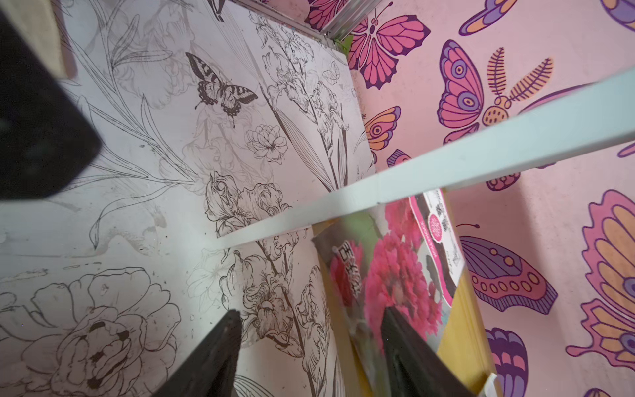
Tell me the distance between the camera and the white frame bar at (567,135). [cm] Round it. Digits only. 5
Where do I need to move, side to side and up and down, to be pointing at the white frame bar at (567,135)? [cm] Round it. Digits only. Count right and up as positive. (6, 8)
